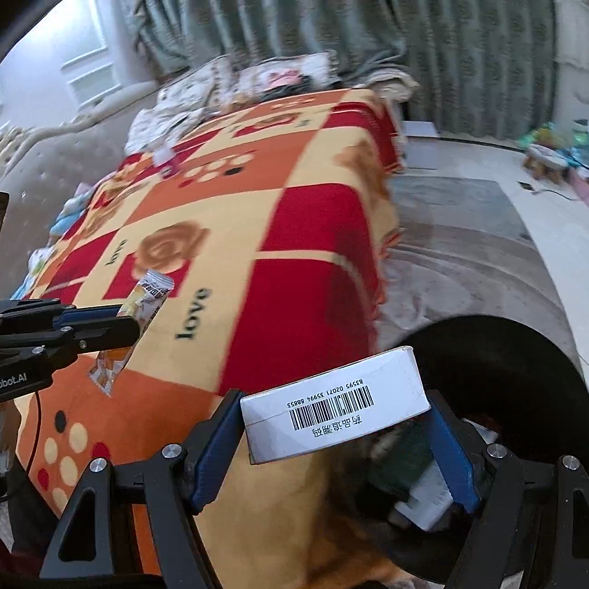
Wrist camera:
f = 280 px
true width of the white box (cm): 2.7
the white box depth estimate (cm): 9.8
